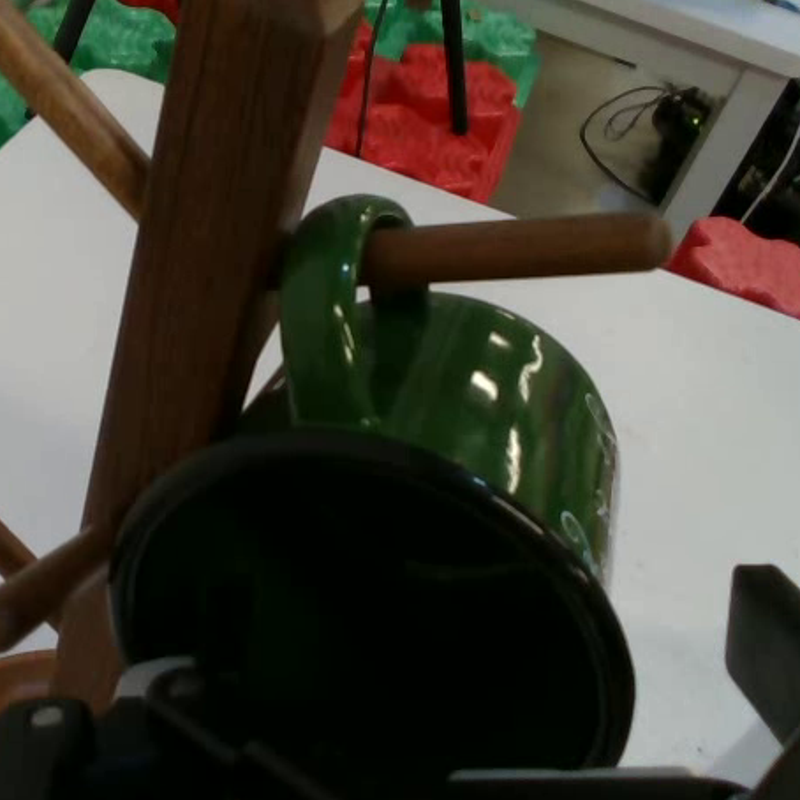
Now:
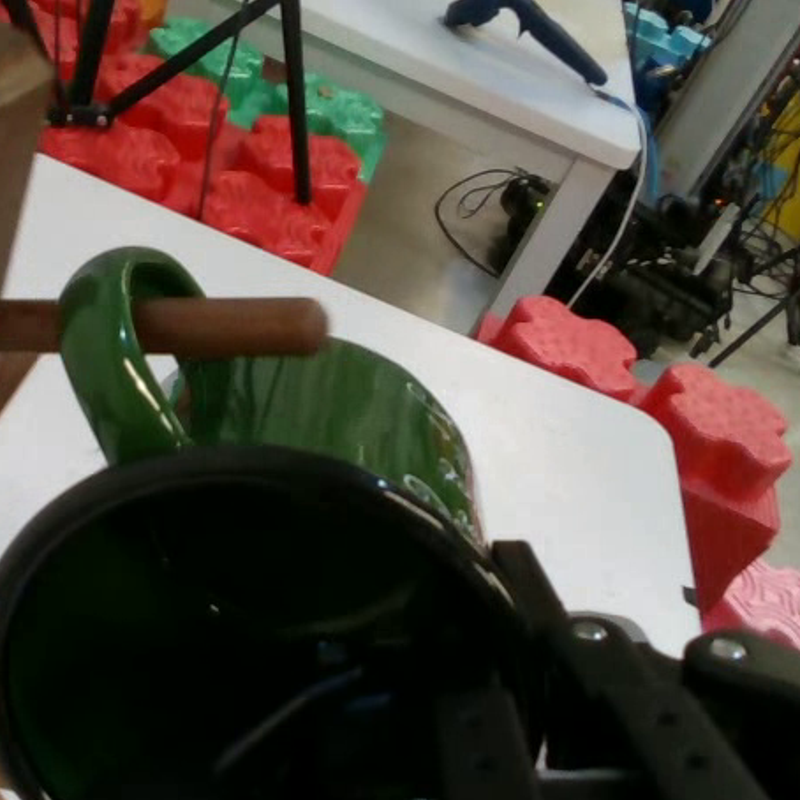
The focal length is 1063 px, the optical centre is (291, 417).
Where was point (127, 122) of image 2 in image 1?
hidden
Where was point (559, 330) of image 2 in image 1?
[740, 252]
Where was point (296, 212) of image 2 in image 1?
[453, 143]
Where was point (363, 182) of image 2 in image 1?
[518, 107]
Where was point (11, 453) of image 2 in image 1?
hidden
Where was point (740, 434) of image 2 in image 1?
out of view
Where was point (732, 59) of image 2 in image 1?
out of view
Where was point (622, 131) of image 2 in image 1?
[795, 36]
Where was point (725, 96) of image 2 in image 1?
out of view
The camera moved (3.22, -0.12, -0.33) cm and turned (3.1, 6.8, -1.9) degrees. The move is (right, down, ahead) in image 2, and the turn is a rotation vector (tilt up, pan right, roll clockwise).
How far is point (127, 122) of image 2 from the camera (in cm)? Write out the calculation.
In image 1: hidden, so can't triangulate
Estimated depth ≈ 106.8 cm
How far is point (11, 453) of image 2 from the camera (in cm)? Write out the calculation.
In image 1: hidden, so can't triangulate
Estimated depth ≈ 56.0 cm
